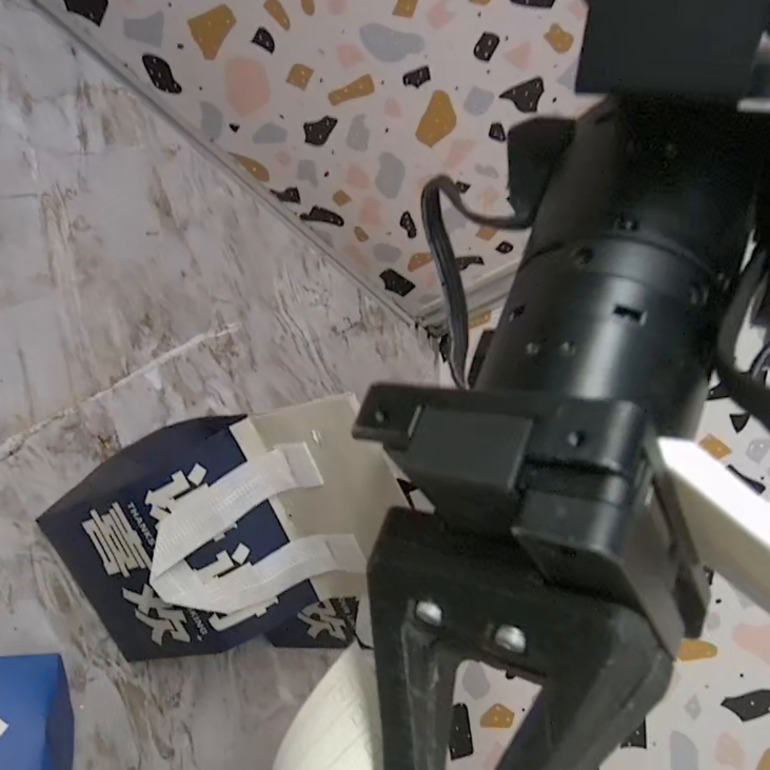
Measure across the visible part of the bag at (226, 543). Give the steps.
True size ~ 13.4 cm
Edges: (205, 417), (243, 641)
Apparent size = sqrt((243 - 205)**2 + (641 - 417)**2) = 227 px
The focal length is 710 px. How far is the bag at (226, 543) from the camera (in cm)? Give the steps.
Depth = focal length * true size / apparent size = 710 * 13.4 / 227 = 41.9 cm
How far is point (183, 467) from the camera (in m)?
0.414
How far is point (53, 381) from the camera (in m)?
0.531
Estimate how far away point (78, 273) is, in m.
0.571
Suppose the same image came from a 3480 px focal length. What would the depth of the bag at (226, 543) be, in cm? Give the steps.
Depth = focal length * true size / apparent size = 3480 * 13.4 / 227 = 205.4 cm
